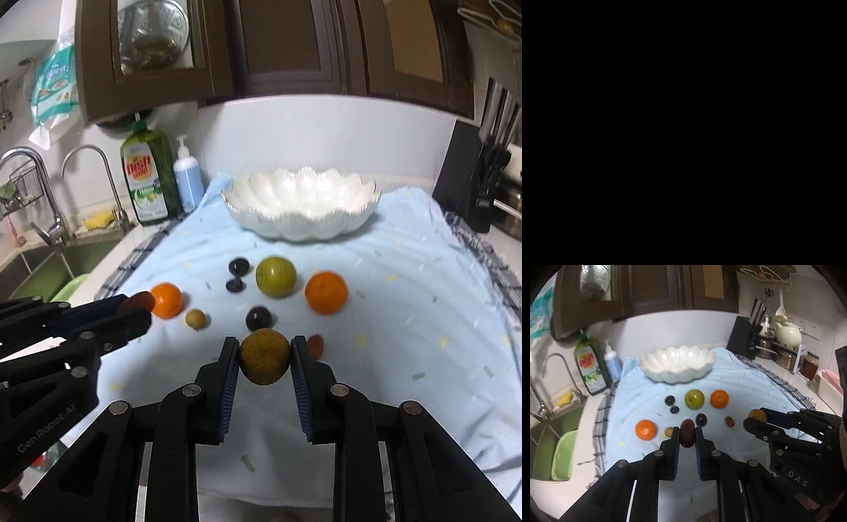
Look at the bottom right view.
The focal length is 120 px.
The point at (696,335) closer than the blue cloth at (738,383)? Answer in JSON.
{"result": false}

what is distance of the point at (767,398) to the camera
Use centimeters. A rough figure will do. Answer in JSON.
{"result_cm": 31}

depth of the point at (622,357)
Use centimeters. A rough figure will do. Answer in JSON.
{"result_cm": 47}

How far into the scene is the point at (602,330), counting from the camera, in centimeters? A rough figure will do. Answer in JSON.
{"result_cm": 35}

